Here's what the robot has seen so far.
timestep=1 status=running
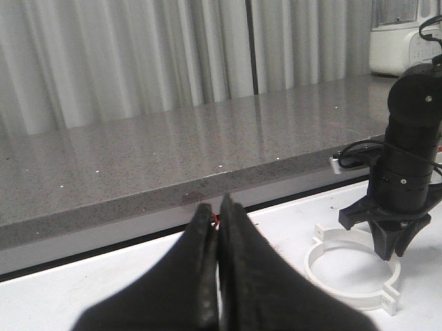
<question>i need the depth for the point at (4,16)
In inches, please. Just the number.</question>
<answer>39</answer>
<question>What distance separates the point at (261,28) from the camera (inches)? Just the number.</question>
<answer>48</answer>
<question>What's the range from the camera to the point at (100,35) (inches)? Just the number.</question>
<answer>43</answer>
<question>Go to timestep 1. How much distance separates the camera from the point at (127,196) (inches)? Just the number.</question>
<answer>23</answer>
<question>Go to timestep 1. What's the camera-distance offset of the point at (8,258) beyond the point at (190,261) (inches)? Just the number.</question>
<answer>19</answer>
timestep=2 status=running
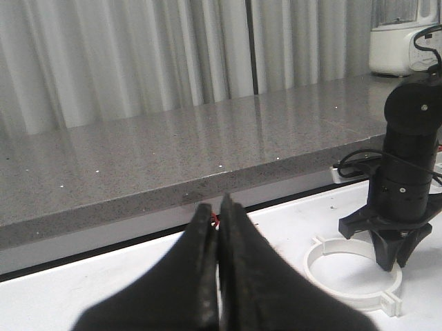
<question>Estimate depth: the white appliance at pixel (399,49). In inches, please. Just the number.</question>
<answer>46</answer>
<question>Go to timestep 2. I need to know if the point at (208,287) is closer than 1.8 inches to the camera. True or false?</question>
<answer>False</answer>
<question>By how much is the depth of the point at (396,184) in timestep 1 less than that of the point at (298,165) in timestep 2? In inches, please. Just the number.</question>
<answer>10</answer>
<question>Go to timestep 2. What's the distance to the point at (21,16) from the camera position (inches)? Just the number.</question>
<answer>40</answer>
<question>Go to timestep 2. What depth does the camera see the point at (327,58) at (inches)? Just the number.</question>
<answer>54</answer>
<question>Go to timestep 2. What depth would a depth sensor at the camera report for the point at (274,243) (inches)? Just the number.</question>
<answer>22</answer>
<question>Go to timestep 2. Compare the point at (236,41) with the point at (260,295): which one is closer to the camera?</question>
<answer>point at (260,295)</answer>
